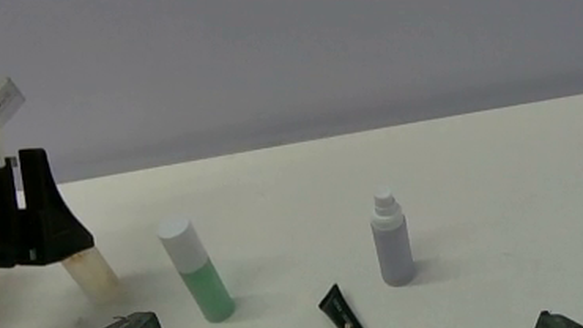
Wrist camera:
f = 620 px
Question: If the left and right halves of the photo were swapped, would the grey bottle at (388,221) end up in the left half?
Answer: yes

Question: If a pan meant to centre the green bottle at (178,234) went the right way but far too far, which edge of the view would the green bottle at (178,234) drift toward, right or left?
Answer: right

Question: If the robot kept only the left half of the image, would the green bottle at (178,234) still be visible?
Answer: yes

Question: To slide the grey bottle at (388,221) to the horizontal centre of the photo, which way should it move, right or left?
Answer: left

